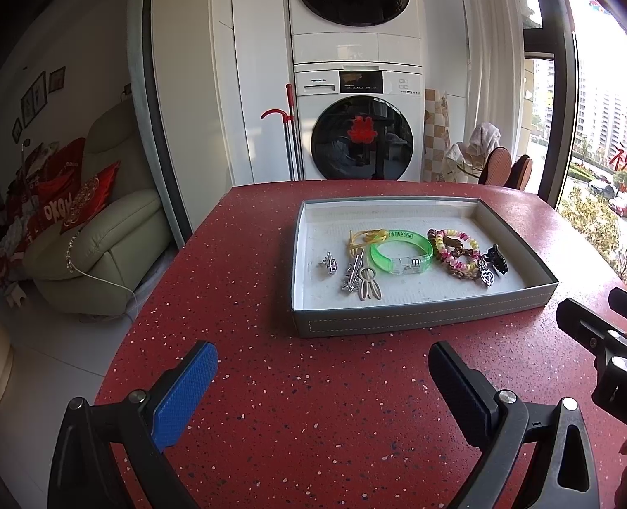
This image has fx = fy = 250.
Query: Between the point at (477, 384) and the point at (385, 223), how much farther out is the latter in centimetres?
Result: 28.9cm.
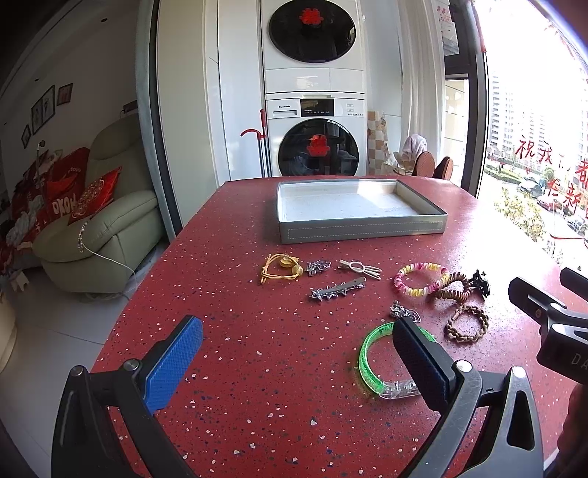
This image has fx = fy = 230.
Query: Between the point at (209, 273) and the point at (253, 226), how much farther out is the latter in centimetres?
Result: 10.5cm.
